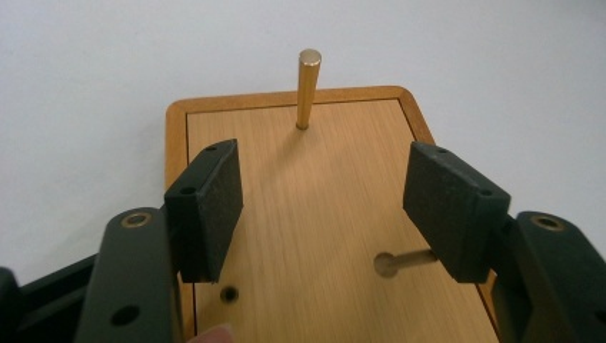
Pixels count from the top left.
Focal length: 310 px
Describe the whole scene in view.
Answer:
A wooden board with a raised border lies on a plain pale surface, with a shiny gold-coloured peg standing near its far edge. Two dark gripper jaws reach in from the left and right, a second peg-like piece is partly hidden by the right jaw, and there is a dark round hole near the left jaw.
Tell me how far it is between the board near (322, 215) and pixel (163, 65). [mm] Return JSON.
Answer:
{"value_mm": 126}
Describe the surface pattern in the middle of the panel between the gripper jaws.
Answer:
It has fine, straight wood-grain lines.
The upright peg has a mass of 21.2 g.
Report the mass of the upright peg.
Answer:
21.2 g
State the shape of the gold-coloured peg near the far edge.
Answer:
It is a slender rod with a round, flat top.
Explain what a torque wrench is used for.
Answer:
It is used to tighten a bolt or nut to a chosen torque.
